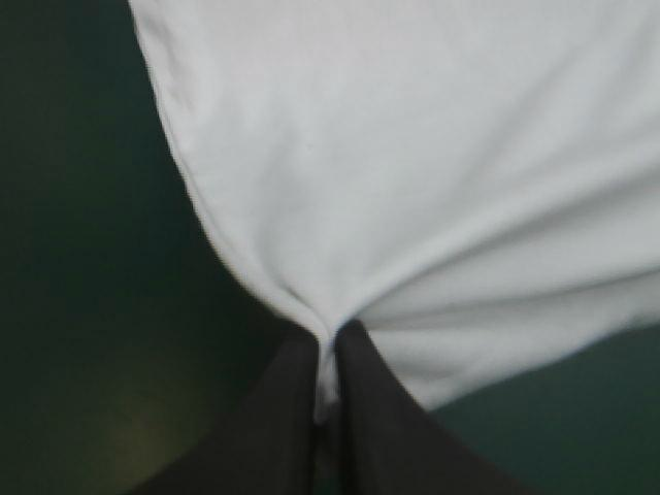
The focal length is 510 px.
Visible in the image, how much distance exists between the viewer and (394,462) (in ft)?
0.21

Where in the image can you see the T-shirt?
[413,186]

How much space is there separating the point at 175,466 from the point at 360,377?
35 mm

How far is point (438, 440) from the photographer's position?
2.78 inches

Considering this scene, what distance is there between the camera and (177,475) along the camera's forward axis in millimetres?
62

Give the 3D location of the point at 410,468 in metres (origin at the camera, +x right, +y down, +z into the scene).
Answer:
(0.010, 0.030, 0.063)

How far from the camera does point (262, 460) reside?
0.213 ft

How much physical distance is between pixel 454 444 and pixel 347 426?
2.2 centimetres

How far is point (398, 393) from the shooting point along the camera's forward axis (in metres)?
0.08

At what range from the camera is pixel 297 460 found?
0.07m

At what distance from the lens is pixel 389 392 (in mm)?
84

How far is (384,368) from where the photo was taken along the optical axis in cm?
9.3

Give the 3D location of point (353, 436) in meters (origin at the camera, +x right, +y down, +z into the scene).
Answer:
(0.004, 0.031, 0.073)
